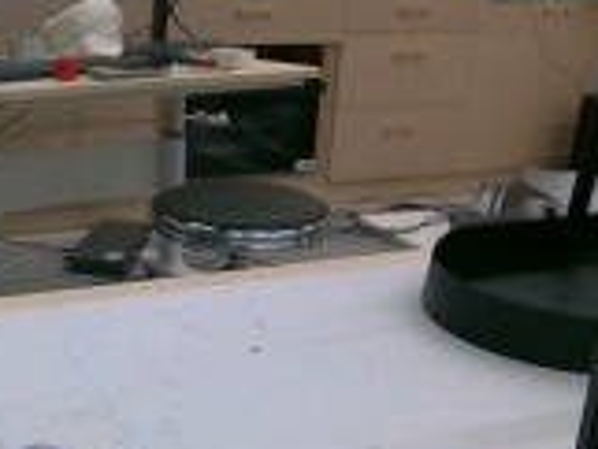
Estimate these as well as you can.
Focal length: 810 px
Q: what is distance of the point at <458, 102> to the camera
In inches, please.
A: approx. 130.4 inches
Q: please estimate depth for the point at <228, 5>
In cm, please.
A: approx. 275.5 centimetres
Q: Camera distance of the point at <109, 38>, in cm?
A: approx. 186.1 centimetres
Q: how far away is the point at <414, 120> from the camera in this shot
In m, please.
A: approx. 3.242 metres
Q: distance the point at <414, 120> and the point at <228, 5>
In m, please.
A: approx. 0.880 metres
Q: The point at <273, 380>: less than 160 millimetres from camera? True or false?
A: false
